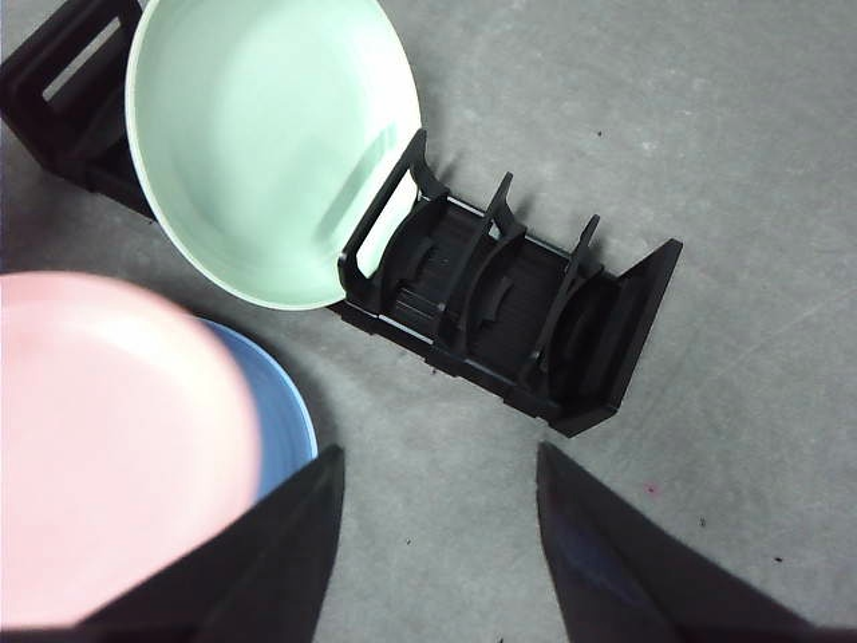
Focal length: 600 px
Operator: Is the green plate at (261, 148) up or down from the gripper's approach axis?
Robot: Up.
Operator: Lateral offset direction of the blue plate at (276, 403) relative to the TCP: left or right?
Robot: Left.
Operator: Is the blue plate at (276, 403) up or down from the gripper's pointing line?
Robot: Down.
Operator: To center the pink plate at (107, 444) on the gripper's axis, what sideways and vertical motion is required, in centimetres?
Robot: 16.0 centimetres left; 8.9 centimetres down.
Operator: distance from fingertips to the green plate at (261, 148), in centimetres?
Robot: 28.2 centimetres.
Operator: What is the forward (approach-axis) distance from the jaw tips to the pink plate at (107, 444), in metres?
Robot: 0.146 metres.
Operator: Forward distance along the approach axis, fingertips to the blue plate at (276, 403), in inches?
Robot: 8.4 inches.
